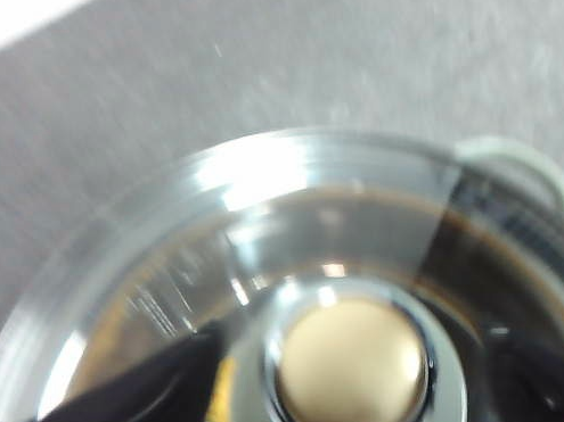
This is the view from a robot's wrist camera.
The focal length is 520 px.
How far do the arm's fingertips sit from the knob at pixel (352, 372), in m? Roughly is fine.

0.01 metres.

